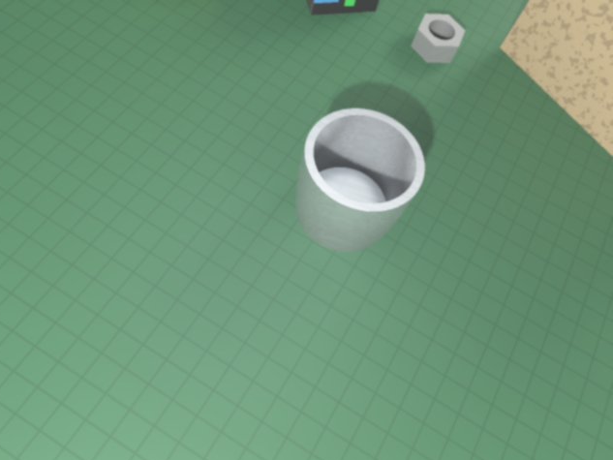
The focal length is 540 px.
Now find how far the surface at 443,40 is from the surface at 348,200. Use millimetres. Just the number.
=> 152
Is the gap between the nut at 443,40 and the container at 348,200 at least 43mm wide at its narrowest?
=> Yes.
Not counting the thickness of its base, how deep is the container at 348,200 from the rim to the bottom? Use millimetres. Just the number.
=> 40
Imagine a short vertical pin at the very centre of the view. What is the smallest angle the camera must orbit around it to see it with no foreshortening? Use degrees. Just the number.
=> 62
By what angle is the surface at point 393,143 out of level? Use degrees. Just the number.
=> 90
